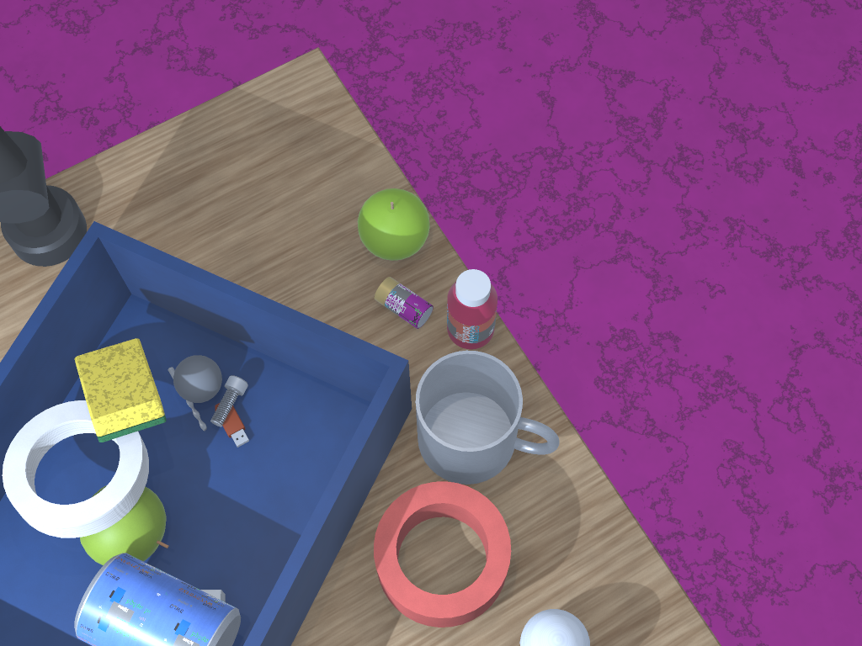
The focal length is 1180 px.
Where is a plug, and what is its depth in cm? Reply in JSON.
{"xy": [235, 427], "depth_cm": 105.0}
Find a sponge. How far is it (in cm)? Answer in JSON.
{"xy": [119, 390], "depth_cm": 95.1}
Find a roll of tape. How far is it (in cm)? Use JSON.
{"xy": [462, 510], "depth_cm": 99.1}
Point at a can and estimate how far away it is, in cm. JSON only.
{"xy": [151, 609], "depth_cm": 89.9}
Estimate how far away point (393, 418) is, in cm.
100.0
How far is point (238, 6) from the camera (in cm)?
208.8
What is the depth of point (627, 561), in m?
1.011
